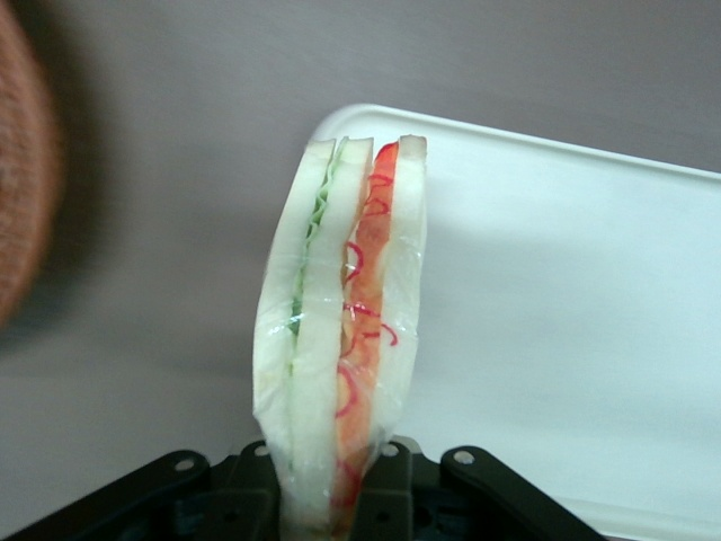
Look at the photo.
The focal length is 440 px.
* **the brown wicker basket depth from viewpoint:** 0.207 meters.
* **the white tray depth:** 0.292 meters.
